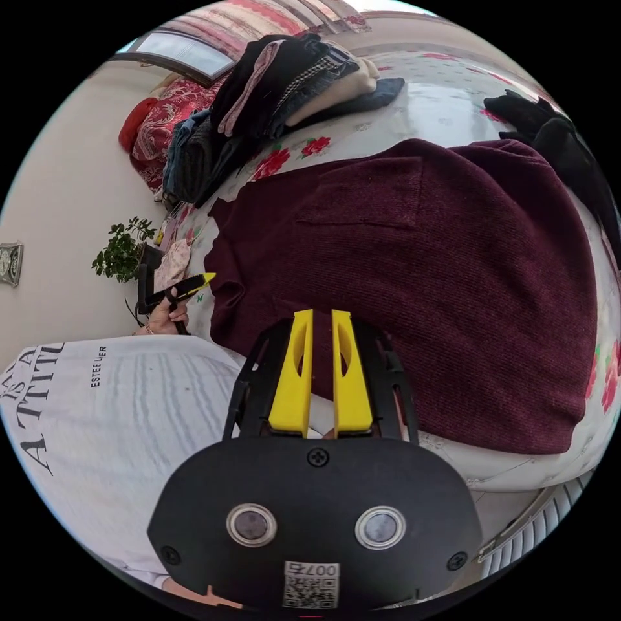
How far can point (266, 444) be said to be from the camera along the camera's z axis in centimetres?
4.7

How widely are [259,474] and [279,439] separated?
0.51 inches

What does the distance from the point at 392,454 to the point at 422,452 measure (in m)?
0.01

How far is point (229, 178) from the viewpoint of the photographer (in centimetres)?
66.3

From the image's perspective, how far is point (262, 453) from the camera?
45 mm

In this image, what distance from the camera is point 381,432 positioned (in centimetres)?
5.5

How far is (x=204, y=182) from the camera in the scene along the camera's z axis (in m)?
0.65

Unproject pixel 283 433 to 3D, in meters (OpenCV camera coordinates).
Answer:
(-0.011, 0.044, 0.059)

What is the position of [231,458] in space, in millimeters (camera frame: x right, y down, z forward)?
(-25, 44, 42)

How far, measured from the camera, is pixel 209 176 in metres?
0.63

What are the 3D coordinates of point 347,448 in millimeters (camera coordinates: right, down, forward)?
(11, 40, 46)

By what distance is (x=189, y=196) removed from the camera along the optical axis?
68.8cm

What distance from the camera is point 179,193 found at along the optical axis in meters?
0.64

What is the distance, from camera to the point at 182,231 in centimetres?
89.5
